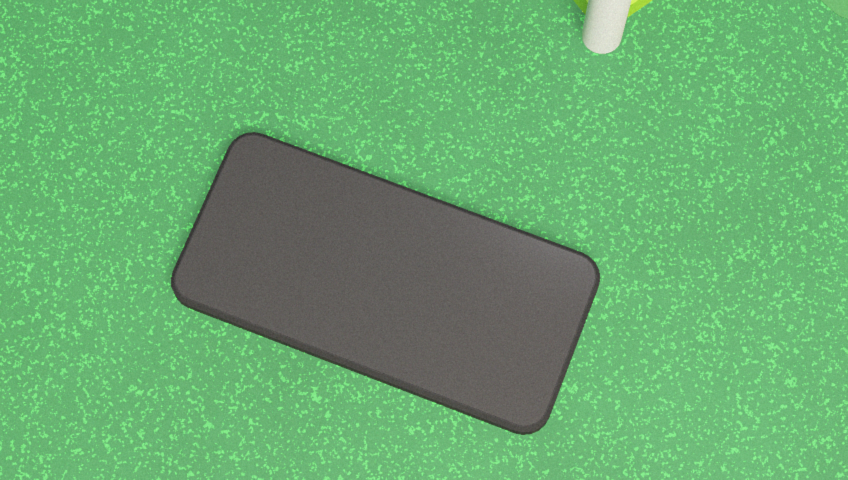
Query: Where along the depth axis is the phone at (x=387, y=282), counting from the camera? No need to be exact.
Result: 66 centimeters
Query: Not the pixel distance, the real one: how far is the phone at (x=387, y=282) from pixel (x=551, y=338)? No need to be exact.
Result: 6 centimeters
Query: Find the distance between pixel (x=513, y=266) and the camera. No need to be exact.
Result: 66 centimeters
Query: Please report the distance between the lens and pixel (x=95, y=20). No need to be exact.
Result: 70 centimeters
